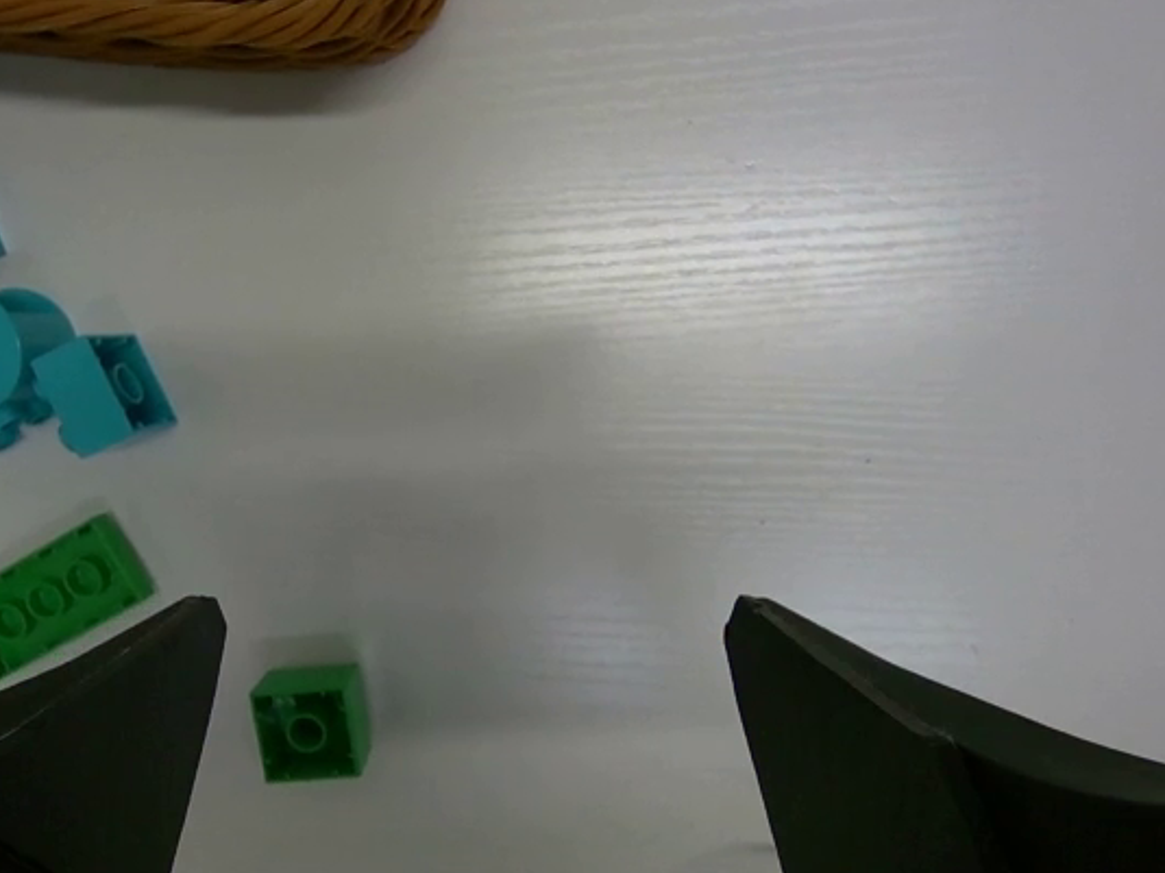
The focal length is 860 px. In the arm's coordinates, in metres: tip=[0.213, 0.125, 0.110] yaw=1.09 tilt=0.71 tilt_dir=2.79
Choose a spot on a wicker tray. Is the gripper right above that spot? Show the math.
Wicker tray: pixel (262, 11)
Spot straight below the gripper: (521, 497)
Error right in the image ≈ -0.054 m
Error up in the image ≈ 0.122 m
Image right, in the arm's axes = (cos(yaw), sin(yaw)) = (cos(1.09), sin(1.09)) = (0.462, 0.887)
Image up, in the arm's axes = (-sin(yaw), cos(yaw)) = (-0.887, 0.462)
Move = error right × image right + error up × image up = -0.054 × (0.462, 0.887) + 0.122 × (-0.887, 0.462) = (-0.133, 0.008) m
Target = tip + move = (0.213, 0.125) + (-0.133, 0.008) = (0.080, 0.133) m
Length of the move = √((-0.133)² + 0.008²) = 0.133 m
Lined up (within 0.02 m)? 0.133 ≥ 0.02, so no
